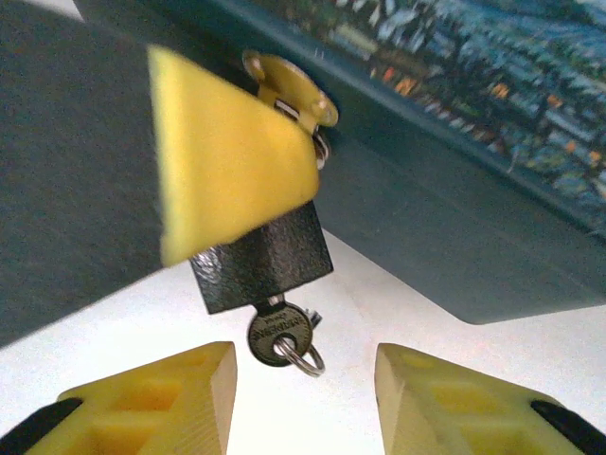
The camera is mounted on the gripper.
The distance separating the key at pixel (279, 335) and the tin at pixel (474, 181) is roughly 55 millimetres.
The camera's distance to the surface at (330, 151) comes out to 93 millimetres.
The distance separating the padlock at pixel (265, 265) and the surface at (217, 331) is roughly 106 millimetres.
In this image, the depth of the padlock at pixel (265, 265) is roughly 85 millimetres.
